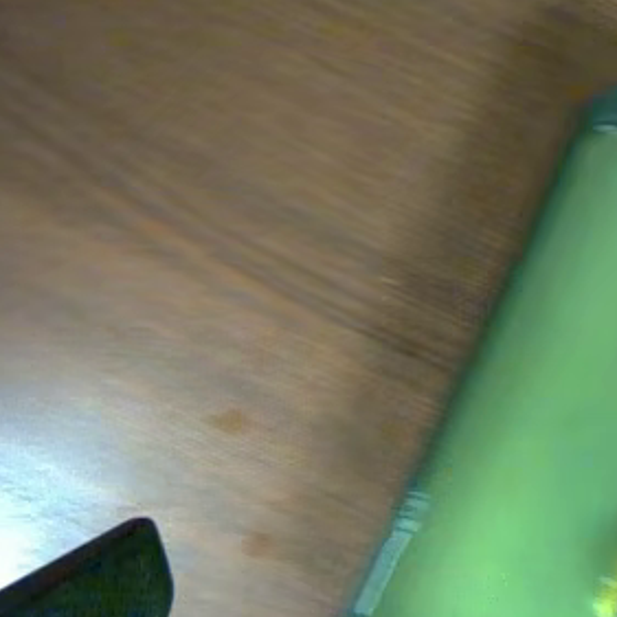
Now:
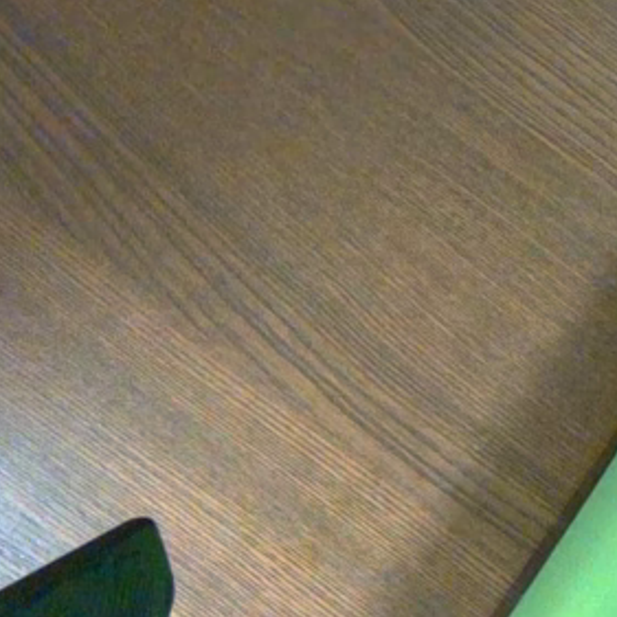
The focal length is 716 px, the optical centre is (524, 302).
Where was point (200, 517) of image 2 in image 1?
[117, 402]
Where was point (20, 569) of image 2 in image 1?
out of view
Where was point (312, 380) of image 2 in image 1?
[197, 242]
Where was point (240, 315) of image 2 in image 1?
[107, 187]
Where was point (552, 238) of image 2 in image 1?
[427, 28]
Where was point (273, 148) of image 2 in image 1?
out of view
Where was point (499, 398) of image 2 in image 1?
[401, 222]
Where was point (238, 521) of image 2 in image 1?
[155, 399]
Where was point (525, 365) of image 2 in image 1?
[423, 180]
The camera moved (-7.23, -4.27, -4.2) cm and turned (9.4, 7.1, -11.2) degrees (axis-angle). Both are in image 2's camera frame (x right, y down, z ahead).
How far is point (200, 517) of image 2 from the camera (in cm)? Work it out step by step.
Same point in image 1: (117, 402)
Lens distortion: small
Corrected for the turn = (117, 402) rotated by (-9.4, -7.1, 11.2) degrees = (-50, 438)
Shift in x = -50 - 200 = -250 px
Pixels from centre = -50 - 524 = -574 px
Depth = (focal length · move right - pixels from centre · move ahead) / shift = (716 · (-7.23) - (-574) · (-4.2)) / (-250) = (-5176.68 - 2410.8) / (-250) = -7587.48 / (-250) = 30.3 cm
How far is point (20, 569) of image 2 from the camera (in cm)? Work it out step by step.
Same point in image 1: out of view, so can't triangulate
Depth ≈ 28.9 cm
